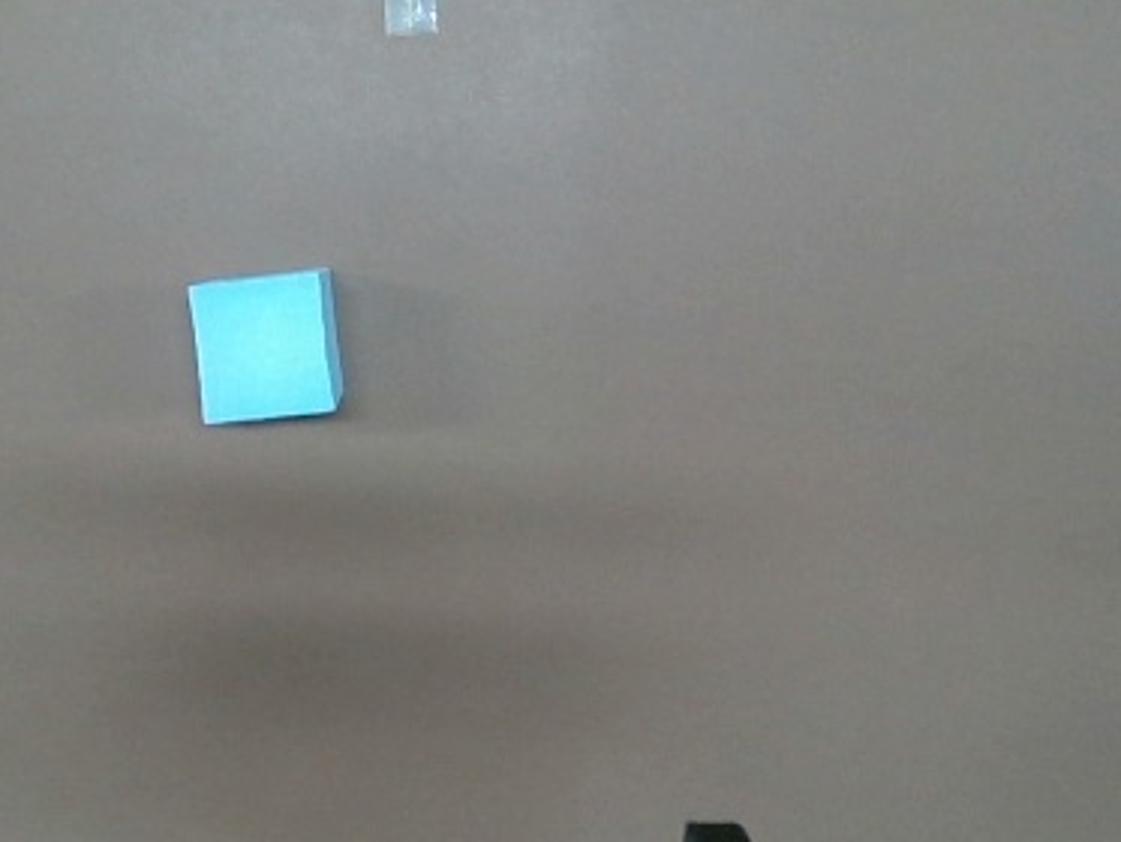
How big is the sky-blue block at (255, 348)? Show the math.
Real size ≈ 6.3 cm
Endpoints: (195, 355), (336, 339)
Size in pixels = √((336 - 195)² + (355 - 339)²) = 142 px
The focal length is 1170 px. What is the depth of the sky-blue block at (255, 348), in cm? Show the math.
Depth = focal length × real size / size in pixels = 1170 × 6.3 / 142 = 51.9 cm
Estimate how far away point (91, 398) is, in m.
0.573
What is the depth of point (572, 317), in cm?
57.0
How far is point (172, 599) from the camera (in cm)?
59.0
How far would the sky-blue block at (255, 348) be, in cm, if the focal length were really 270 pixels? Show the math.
Depth = focal length × real size / size in pixels = 270 × 6.3 / 142 = 12.0 cm
